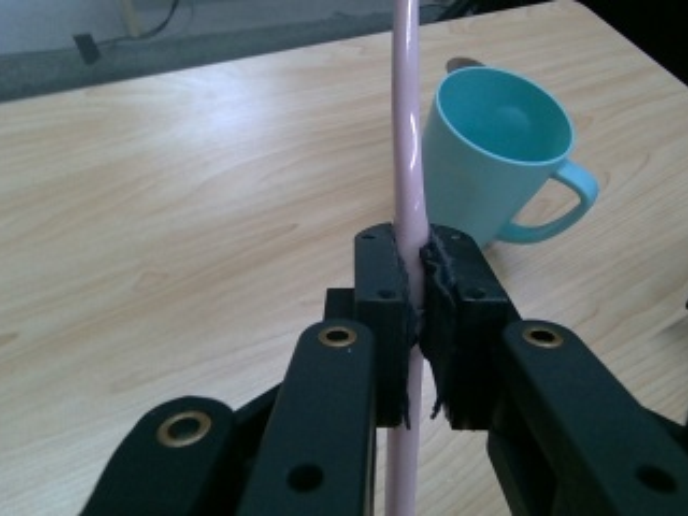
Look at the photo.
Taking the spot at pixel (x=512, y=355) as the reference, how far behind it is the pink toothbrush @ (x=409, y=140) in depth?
~2.9 centimeters
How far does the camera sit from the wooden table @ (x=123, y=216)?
~31.3 centimeters
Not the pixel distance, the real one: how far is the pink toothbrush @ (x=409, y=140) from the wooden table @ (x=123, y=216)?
~26.8 centimeters
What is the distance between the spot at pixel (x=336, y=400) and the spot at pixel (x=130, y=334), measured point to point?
~24.4 centimeters
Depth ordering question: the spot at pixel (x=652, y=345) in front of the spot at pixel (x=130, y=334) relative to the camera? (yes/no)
no
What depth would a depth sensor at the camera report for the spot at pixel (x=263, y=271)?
~30.6 centimeters
